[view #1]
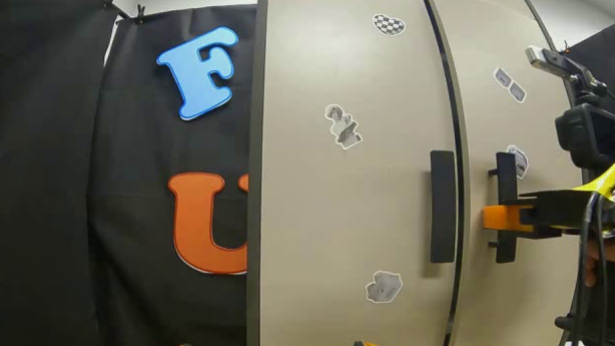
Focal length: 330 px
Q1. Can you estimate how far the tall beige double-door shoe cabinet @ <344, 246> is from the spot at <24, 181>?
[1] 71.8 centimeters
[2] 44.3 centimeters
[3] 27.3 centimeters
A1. 1

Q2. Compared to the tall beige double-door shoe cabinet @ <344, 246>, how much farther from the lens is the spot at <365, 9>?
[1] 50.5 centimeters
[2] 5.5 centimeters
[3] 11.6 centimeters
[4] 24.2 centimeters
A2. 2

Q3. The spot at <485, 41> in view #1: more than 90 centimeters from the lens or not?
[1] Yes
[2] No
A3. 2

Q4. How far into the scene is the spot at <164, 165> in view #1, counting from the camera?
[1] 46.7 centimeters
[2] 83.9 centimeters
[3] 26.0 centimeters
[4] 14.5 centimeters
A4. 2

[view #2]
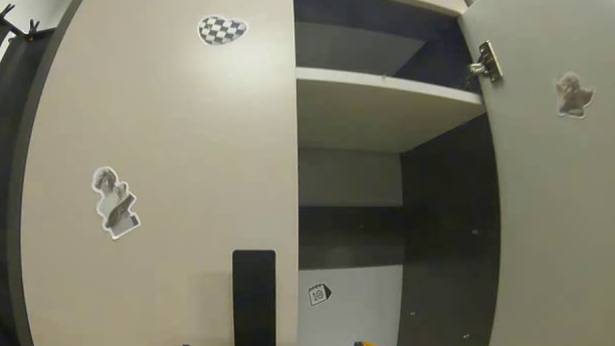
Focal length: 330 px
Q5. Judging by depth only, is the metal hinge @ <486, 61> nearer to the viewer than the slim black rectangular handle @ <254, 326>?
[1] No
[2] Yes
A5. 1

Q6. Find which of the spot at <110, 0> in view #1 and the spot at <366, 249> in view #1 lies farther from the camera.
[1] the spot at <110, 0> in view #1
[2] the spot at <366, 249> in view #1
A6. 1

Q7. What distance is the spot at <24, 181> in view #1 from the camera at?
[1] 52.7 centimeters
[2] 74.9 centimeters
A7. 1

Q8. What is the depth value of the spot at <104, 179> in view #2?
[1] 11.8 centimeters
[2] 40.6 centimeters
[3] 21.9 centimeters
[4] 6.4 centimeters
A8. 3

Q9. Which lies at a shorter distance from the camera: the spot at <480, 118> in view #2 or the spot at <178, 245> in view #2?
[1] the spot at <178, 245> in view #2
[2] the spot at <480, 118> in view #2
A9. 1

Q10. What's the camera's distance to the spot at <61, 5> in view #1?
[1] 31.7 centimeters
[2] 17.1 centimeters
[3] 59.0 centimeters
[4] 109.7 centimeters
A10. 3

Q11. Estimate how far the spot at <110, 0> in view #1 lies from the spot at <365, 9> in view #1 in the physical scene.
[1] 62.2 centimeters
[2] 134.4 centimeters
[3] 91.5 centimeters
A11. 3

